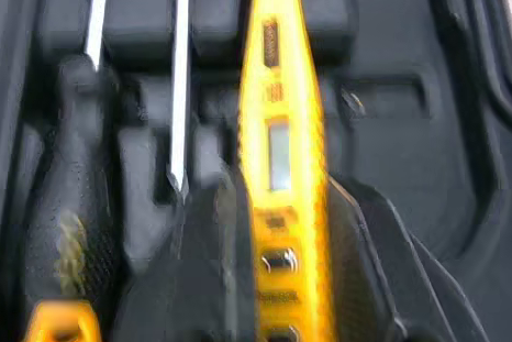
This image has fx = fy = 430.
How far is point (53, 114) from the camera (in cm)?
11.1
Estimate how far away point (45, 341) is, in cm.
8.4
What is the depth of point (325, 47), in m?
0.116
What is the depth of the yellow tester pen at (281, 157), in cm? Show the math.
Actual size ≈ 1.8 cm
Edges: (240, 160), (325, 154)
Apparent size = √((325 - 240)² + (160 - 154)²) = 85 px
Depth = focal length · actual size / apparent size = 430 · 1.8 / 85 = 9.1 cm
